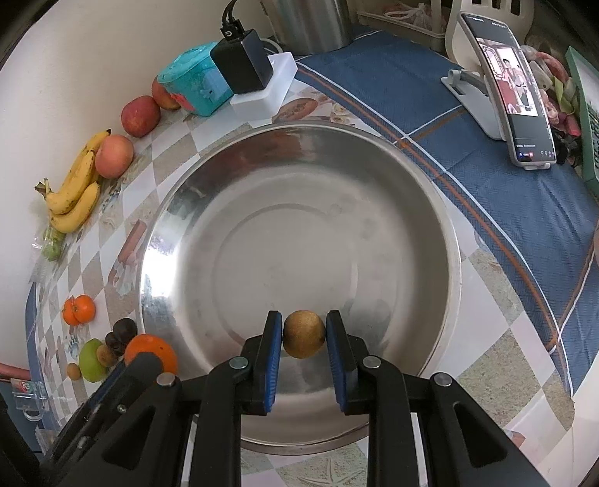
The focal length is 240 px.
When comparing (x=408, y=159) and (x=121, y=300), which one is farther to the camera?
(x=121, y=300)

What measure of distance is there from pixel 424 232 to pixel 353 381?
102mm

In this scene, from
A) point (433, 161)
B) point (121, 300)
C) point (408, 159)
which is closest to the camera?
point (408, 159)

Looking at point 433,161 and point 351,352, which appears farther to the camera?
point 433,161

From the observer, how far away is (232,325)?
166 mm

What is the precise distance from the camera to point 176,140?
27.2 centimetres

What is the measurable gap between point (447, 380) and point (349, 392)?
1.40 inches

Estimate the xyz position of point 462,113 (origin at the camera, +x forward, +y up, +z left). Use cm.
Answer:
(17.8, 14.0, -17.0)

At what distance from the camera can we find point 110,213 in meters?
0.267

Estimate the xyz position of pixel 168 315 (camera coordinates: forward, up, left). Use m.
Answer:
(0.170, -0.059, 0.110)

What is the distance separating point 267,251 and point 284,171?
0.069m

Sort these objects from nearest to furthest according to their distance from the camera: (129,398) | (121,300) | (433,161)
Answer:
(129,398) → (433,161) → (121,300)

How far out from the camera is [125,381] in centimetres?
7.8

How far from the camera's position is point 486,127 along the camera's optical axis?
16.2 centimetres

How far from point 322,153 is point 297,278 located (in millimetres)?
98

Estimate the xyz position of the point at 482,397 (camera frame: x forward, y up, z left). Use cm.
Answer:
(9.9, -10.2, -12.6)

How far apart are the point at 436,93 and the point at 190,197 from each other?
11.08 inches

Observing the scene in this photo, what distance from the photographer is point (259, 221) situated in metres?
0.190

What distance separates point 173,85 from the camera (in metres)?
0.213

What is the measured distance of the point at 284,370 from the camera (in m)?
0.145

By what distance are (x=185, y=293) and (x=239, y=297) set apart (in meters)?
0.054

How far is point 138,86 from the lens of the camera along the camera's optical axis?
0.977 ft

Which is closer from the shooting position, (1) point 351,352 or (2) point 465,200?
(1) point 351,352
